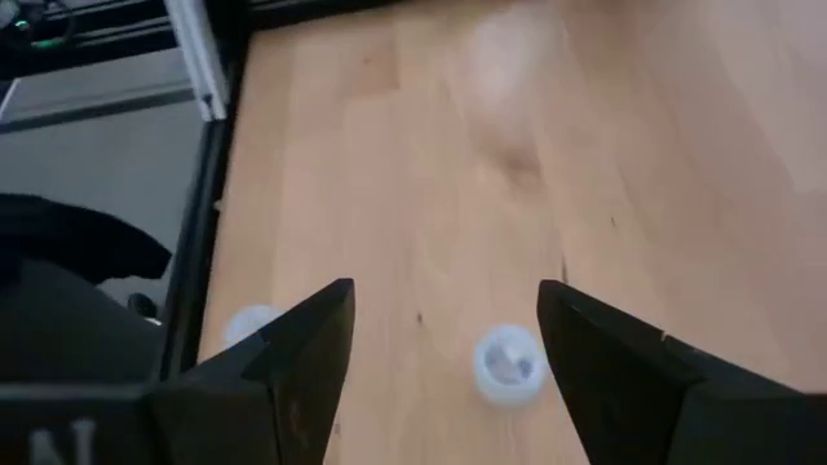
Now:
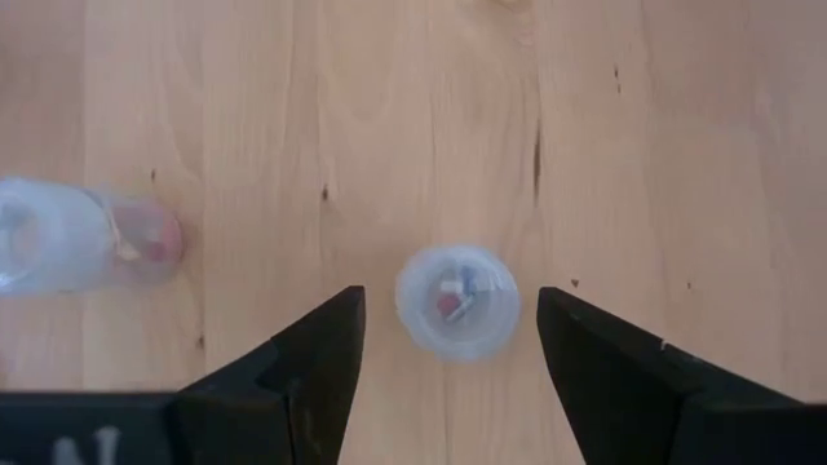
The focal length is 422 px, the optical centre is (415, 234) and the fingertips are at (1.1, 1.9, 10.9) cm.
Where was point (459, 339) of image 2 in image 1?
[511, 382]
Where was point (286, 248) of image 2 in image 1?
[395, 358]
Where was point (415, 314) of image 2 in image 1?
[482, 374]
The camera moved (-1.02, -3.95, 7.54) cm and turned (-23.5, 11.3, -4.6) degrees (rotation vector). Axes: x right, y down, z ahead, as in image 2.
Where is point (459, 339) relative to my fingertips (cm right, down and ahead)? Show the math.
In image 1: (511, 382)
Lens distortion: small
With the camera's turn undone = (511, 382) rotated by (23.5, -11.3, 4.6) degrees = (418, 205)
Disparity in y = 205 - 339 = -134 px
Pixels from centre = 205 - 234 = -29 px
Depth = (focal length * move down - pixels from centre * move ahead) / disparity = (422 * (-3.95) - (-29) * 7.54) / (-134) = (-1666.9 - (-218.66)) / (-134) = -1448.24 / (-134) = 10.8 cm
Right of the camera = (x - centre x) * depth / focal length = (459 - 415) * 10.8 / 422 = 1.1 cm
Down from the camera = (y - centre y) * depth / focal length = (339 - 234) * 10.8 / 422 = 2.7 cm
Offset = (right, down, depth) - fingertips = (1.1, 2.7, 10.8) - (1.1, 1.9, 10.9) = (0.0, 0.8, -0.1) cm
Between the fingers? yes
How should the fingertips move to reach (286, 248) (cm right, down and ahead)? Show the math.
In image 1: (395, 358)
Lens distortion: small
With the camera's turn undone = (395, 358) rotated by (23.5, -11.3, 4.6) degrees = (308, 176)
Disparity in y = 176 - 248 = -72 px
Pixels from centre = 176 - 234 = -58 px
Depth = (focal length * move down - pixels from centre * move ahead) / disparity = (422 * (-3.95) - (-58) * 7.54) / (-72) = (-1666.9 - (-437.32)) / (-72) = -1229.58 / (-72) = 17.1 cm
Right of the camera = (x - centre x) * depth / focal length = (286 - 415) * 17.1 / 422 = -5.2 cm
Down from the camera = (y - centre y) * depth / focal length = (248 - 234) * 17.1 / 422 = 0.6 cm
Offset = (right, down, depth) - fingertips = (-5.2, 0.6, 17.1) - (1.1, 1.9, 10.9) = (-6.3, -1.3, 6.2) cm
Between the fingers? no
